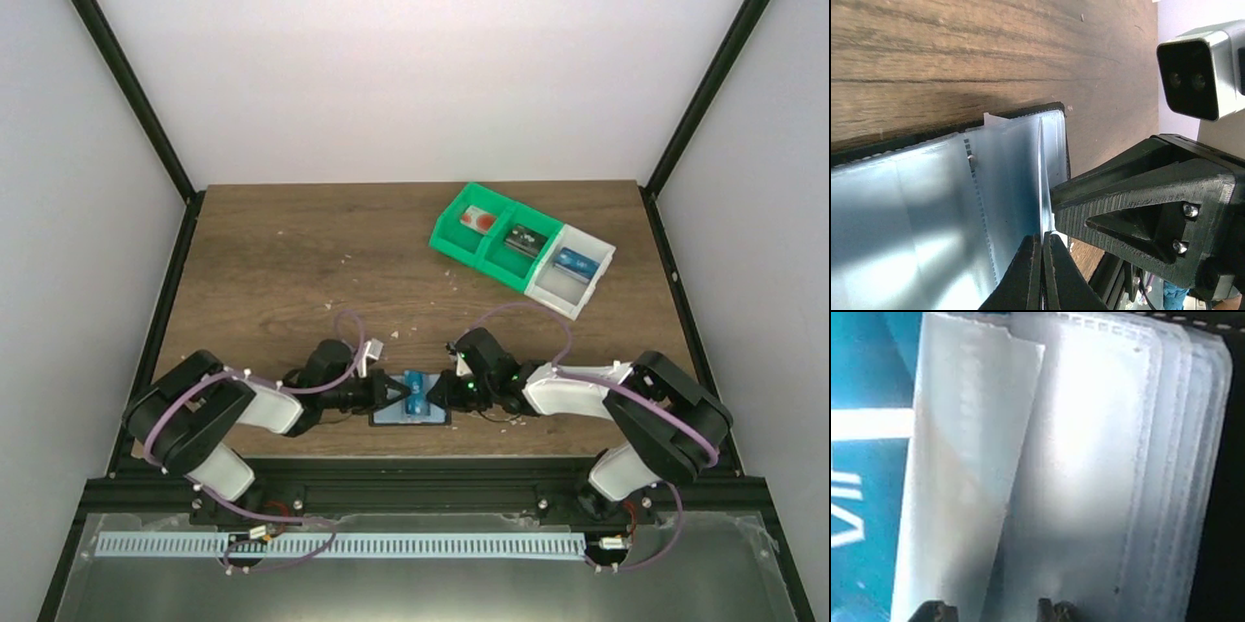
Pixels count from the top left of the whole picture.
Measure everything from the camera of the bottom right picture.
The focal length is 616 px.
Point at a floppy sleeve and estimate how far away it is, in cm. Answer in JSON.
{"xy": [961, 433], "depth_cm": 9.0}
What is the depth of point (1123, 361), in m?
0.077
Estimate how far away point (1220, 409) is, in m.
0.072
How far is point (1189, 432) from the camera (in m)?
0.073
